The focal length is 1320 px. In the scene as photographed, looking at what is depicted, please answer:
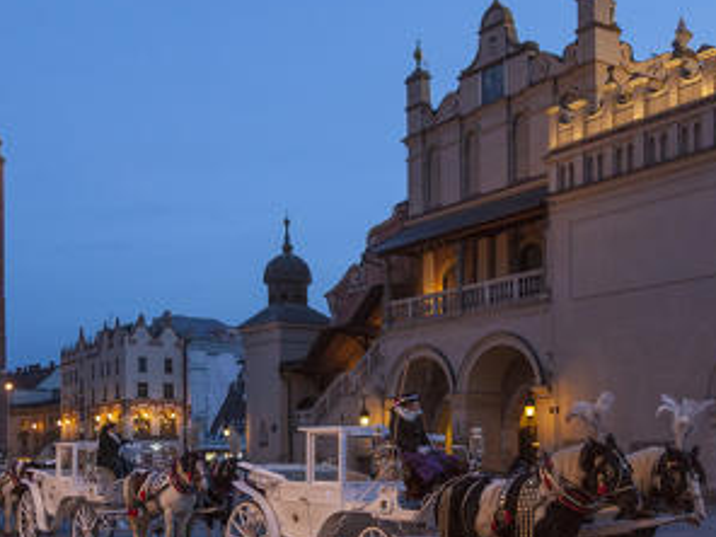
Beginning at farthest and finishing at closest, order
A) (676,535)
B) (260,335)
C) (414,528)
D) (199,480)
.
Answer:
(260,335) > (676,535) > (199,480) > (414,528)

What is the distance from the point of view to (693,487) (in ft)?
39.5

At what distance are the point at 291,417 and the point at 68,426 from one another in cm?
1432

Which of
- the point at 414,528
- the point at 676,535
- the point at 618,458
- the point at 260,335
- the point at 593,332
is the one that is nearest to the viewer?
the point at 618,458

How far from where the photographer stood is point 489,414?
127 ft

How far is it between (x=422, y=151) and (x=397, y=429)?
28.4 m

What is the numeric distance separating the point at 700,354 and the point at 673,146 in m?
5.11

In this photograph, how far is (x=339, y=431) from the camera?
14.8 m

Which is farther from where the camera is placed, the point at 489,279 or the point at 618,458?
the point at 489,279

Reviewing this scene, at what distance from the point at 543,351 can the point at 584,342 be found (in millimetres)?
1633

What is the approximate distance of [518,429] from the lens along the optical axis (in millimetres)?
38774

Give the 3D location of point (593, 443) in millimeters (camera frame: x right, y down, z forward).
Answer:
(2090, 1556, 11864)

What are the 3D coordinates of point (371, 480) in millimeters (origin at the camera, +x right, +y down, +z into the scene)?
(147, 2396, 15024)

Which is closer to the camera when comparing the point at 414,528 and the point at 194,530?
the point at 414,528

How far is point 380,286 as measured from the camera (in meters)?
45.6

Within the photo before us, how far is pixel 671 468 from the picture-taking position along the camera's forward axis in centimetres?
1213

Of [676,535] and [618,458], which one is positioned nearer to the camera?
[618,458]

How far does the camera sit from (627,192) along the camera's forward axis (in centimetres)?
3315

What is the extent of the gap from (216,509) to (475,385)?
1984 centimetres

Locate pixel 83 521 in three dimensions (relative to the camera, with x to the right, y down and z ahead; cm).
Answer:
(-443, 408, 2120)

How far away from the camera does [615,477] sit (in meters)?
11.8

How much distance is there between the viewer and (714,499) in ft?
102

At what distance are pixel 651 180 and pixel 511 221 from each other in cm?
597
